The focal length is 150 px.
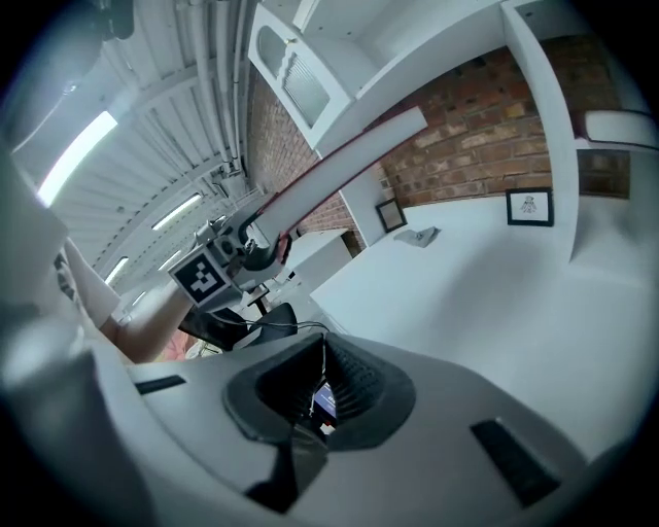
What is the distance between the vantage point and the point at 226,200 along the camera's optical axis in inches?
136.14

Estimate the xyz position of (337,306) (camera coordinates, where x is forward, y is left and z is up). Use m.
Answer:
(0.499, -0.031, -0.152)

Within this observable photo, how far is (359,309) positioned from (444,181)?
0.621 metres

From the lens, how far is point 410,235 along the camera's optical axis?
0.576 meters

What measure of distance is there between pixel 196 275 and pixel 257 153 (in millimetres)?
2555

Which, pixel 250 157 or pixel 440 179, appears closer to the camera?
pixel 440 179

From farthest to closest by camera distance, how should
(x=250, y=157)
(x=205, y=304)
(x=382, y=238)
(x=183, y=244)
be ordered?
(x=183, y=244)
(x=250, y=157)
(x=382, y=238)
(x=205, y=304)

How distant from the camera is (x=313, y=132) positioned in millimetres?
497

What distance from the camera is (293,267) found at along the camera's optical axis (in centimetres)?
123.3

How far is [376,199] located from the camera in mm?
728

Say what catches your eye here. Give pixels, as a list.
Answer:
- book [341, 164]

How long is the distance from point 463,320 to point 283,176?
207.2 cm

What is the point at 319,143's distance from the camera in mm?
537

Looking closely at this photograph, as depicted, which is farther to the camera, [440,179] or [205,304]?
[440,179]

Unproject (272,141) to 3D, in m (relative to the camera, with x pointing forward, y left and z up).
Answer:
(1.404, 0.600, 1.288)

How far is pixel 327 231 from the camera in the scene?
1667mm

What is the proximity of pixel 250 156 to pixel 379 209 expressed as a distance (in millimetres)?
2674

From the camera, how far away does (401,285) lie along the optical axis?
1.388ft
